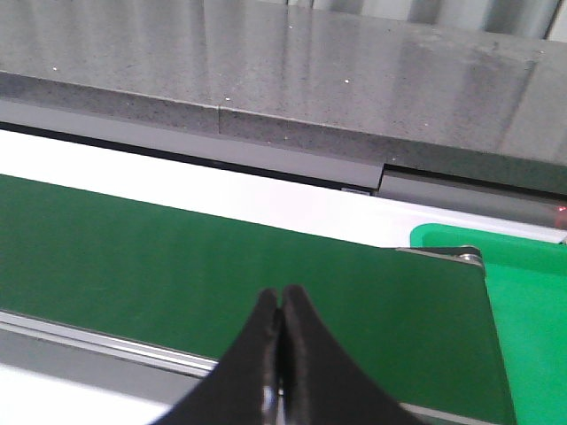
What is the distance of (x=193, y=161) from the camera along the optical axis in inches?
24.04

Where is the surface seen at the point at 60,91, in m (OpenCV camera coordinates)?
(-0.288, -0.145, 0.576)

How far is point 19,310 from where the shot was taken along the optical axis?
1.024ft

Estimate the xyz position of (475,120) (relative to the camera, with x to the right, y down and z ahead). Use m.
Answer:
(0.256, -0.107, 0.579)

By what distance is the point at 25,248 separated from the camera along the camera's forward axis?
1.179 feet

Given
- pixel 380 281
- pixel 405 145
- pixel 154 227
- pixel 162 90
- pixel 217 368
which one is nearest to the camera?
pixel 217 368

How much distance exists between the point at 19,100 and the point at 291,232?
44.7 centimetres

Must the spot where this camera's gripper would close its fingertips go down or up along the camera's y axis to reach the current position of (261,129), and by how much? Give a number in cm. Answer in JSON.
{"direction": "up", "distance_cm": 12.4}

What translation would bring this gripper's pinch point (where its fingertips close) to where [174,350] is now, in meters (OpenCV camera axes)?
(-0.074, 0.068, 0.180)

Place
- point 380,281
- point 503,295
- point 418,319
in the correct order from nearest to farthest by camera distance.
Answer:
1. point 418,319
2. point 380,281
3. point 503,295

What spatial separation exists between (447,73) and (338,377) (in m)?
0.744

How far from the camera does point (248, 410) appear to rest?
65 millimetres

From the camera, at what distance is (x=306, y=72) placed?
0.673m

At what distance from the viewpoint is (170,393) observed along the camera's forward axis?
339 mm

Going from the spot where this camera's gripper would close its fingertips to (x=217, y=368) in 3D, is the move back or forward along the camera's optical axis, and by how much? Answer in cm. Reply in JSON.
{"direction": "back", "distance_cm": 3.8}

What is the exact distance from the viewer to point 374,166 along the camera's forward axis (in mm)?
566

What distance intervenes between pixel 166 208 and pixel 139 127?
0.217m

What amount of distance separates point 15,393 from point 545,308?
480mm

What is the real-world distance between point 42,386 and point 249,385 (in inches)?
13.25

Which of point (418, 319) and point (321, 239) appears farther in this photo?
point (321, 239)

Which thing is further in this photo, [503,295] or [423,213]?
[423,213]

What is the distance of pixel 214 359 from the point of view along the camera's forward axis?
0.293 meters

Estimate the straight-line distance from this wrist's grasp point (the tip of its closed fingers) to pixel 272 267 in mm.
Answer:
250

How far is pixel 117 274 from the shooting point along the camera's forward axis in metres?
0.345

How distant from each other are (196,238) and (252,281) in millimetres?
71

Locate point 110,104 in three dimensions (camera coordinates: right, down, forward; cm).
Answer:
(-22.1, -12.7, 57.1)

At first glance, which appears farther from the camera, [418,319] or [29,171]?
[29,171]
